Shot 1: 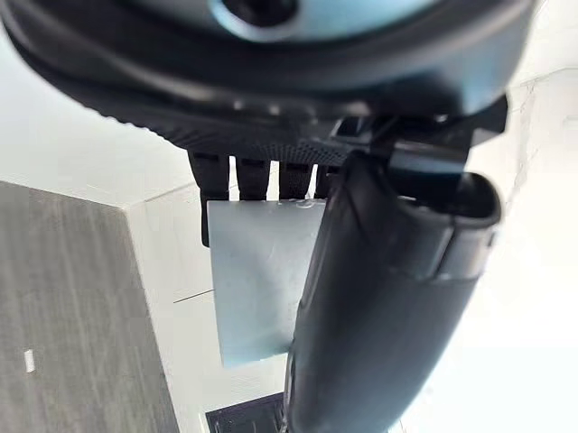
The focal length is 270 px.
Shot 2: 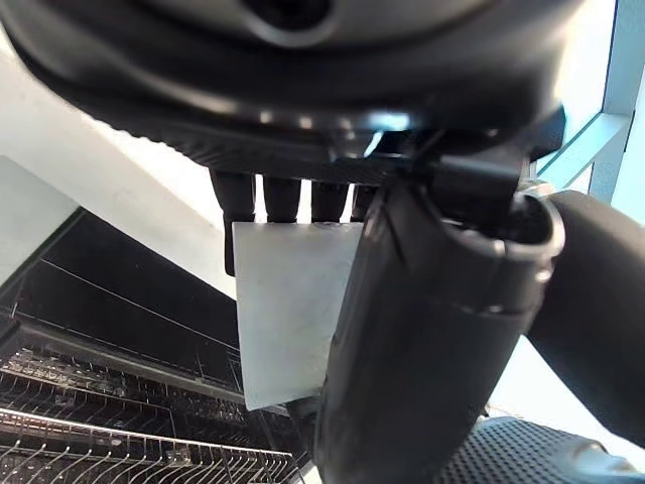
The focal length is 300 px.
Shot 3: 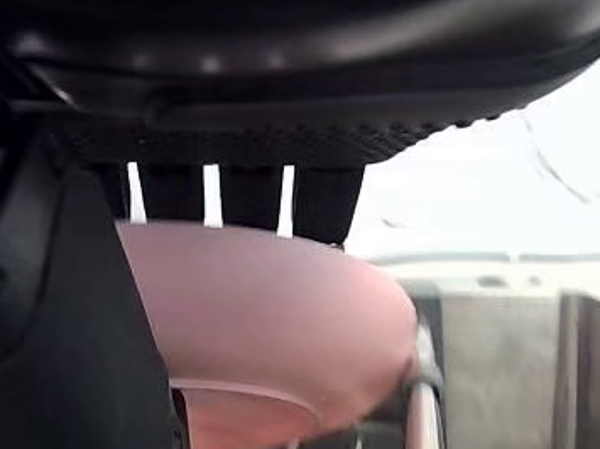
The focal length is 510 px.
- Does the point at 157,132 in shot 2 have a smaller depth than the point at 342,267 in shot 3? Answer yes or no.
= yes
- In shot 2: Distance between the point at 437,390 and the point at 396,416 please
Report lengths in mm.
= 12
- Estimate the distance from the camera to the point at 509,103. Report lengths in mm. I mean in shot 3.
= 66
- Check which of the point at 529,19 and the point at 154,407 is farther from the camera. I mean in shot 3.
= point at 154,407
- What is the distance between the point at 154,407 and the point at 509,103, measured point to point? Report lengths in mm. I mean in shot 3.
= 64
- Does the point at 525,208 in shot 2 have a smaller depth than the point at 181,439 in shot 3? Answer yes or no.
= yes
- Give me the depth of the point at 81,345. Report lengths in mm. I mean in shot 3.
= 59
